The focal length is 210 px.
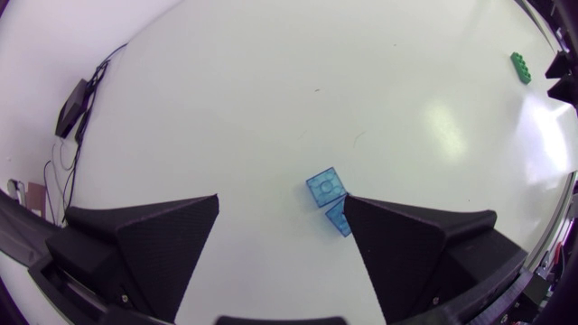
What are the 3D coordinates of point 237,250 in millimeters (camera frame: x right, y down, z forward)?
(-49, 121, 214)

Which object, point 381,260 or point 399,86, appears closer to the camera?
point 381,260

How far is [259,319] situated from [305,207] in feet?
0.511

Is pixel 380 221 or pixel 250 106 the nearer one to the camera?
pixel 380 221

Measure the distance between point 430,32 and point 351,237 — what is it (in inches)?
13.30

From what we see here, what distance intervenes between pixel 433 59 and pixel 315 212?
0.899 feet

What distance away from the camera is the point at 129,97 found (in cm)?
35.6

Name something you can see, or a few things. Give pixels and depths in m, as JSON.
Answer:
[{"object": "small translucent blue brick", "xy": [326, 188], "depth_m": 0.193}]

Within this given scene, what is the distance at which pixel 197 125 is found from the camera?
27.7 centimetres

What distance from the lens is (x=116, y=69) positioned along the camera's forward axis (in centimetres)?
42.7

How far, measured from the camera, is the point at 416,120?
0.205m

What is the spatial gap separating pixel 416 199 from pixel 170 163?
324mm

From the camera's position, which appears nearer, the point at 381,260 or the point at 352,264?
the point at 381,260

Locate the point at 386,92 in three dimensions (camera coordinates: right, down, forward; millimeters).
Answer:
(132, -67, 224)

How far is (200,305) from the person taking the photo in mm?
201

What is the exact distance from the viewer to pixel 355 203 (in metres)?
0.101

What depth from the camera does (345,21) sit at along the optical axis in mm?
271

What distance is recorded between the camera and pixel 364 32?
25.7cm
